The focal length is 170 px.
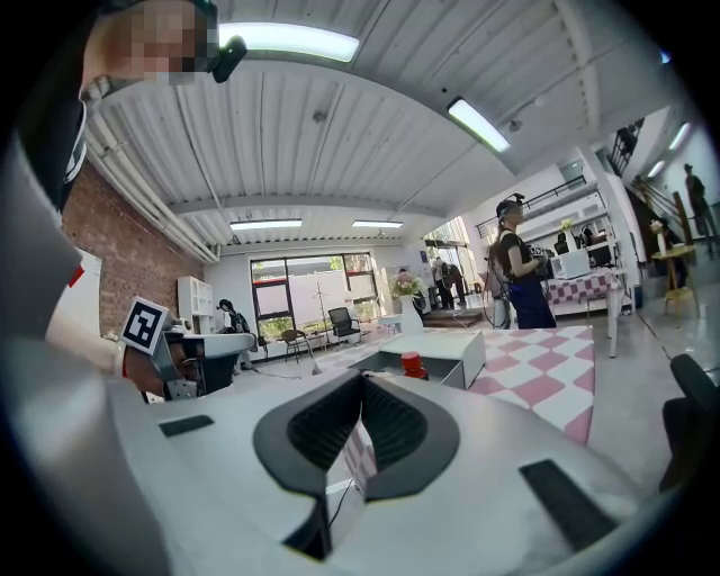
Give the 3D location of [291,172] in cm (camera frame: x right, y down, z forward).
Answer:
(-96.3, -158.9, 208.1)

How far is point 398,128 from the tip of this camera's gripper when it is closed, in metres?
2.521

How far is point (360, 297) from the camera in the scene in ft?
16.517

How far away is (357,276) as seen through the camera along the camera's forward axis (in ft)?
16.683

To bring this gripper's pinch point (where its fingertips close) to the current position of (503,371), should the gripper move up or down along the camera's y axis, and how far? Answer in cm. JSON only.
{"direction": "down", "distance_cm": 14.3}

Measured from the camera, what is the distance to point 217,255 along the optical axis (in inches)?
132.49

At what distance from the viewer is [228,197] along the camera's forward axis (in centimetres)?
212.0

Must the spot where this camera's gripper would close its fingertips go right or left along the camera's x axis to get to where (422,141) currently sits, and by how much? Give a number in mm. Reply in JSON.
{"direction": "right", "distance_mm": 864}

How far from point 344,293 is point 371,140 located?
150.07 inches

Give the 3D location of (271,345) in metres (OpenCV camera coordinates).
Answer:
(-2.139, 1.513, 3.743)

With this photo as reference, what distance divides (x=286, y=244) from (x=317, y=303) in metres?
1.796

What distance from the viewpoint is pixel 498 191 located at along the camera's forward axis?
3.003 meters

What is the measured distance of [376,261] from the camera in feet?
16.870

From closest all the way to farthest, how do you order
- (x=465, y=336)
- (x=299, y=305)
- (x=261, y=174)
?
(x=465, y=336) < (x=261, y=174) < (x=299, y=305)

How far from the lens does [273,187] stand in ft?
7.426

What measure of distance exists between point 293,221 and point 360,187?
131.4cm

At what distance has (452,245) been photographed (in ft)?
17.468

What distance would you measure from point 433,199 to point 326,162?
257.5 cm

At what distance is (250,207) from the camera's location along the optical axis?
7.470 ft

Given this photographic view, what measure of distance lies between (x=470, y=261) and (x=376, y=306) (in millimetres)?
3844

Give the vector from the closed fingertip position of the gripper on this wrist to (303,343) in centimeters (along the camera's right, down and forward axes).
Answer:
(-136.3, 140.3, 379.3)

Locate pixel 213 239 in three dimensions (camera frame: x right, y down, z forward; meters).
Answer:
(-3.357, -1.031, 3.127)

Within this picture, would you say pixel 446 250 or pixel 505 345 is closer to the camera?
pixel 505 345

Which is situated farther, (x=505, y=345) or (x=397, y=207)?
(x=397, y=207)

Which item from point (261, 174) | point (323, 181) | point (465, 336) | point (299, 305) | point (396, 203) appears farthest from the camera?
point (299, 305)

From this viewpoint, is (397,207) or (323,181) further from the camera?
(397,207)

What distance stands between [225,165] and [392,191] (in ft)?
9.051
